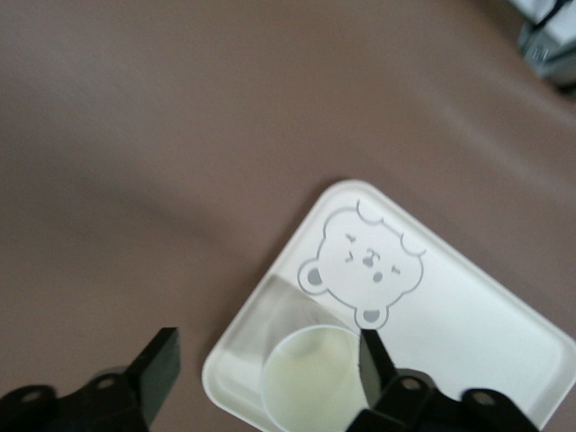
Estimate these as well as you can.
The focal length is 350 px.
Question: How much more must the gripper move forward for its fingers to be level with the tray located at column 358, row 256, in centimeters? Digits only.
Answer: 13.5

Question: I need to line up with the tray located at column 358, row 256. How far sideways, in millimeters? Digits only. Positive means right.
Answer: +68

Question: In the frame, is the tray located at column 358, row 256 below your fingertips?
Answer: no

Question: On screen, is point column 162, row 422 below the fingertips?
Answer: yes

